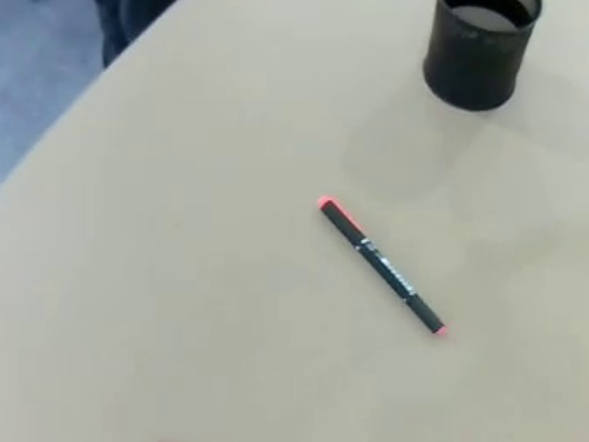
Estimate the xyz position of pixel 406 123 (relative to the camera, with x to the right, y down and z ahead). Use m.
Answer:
(0.093, -0.083, 0.514)

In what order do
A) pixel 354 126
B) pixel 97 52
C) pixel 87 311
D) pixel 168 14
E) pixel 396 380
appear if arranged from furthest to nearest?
pixel 97 52 > pixel 168 14 > pixel 354 126 > pixel 87 311 > pixel 396 380

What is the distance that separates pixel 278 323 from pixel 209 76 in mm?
236

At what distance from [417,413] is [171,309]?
19.3 centimetres

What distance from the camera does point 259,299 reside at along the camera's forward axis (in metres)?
0.455

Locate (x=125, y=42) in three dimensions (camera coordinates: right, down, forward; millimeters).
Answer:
(-384, -417, 1370)

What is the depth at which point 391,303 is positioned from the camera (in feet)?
1.464

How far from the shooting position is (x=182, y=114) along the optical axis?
53.2 cm

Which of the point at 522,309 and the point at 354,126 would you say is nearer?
the point at 522,309

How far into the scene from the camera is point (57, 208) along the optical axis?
1.643 ft

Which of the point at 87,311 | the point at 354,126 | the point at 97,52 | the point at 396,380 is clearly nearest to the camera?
the point at 396,380

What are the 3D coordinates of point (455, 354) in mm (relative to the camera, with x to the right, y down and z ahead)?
(114, 93, 427)

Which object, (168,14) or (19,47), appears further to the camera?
(19,47)

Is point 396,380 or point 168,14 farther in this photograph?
point 168,14

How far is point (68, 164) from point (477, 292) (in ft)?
1.158

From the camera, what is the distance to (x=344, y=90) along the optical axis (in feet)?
1.746

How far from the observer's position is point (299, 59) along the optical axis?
1.805 feet

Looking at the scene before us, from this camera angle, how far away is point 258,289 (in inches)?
18.04

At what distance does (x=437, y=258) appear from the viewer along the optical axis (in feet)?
1.509

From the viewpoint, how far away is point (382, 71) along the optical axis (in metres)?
0.539

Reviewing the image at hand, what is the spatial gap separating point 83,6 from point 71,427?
1.834 meters

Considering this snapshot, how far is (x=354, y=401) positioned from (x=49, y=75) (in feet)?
5.627

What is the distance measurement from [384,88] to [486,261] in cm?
17.5
